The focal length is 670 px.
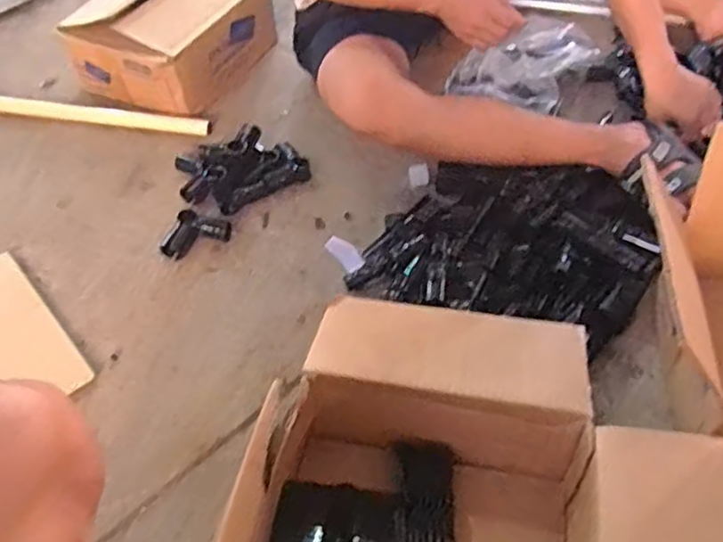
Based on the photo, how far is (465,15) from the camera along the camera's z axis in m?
1.064

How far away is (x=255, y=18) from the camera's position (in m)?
1.305

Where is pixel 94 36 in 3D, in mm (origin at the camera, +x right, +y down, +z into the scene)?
(-473, -416, 1191)

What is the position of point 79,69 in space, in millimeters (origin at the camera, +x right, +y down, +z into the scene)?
(-526, -377, 1254)

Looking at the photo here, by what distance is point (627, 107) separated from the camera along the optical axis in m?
1.217

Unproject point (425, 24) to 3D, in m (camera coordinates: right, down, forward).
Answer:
(0.121, -0.467, 1.273)

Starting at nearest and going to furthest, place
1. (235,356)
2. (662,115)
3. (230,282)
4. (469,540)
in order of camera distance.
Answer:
(469,540) < (235,356) < (230,282) < (662,115)

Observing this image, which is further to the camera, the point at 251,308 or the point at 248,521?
the point at 251,308

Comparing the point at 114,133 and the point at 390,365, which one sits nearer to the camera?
the point at 390,365

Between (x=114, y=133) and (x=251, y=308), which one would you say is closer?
(x=251, y=308)

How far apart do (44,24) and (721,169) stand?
1364 mm

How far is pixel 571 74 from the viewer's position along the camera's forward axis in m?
1.289

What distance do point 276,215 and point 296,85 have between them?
0.362m

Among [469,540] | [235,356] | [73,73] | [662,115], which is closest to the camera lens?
[469,540]

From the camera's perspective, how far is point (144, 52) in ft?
3.782

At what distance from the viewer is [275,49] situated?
1378mm

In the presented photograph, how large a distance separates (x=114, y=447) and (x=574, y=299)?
616mm

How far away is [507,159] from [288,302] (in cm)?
40.1

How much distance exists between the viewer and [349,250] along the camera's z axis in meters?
0.966

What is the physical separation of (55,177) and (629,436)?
983 millimetres

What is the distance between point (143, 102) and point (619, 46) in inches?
36.50

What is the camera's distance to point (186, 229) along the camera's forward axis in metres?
1.020

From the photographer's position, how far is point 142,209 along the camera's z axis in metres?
1.090
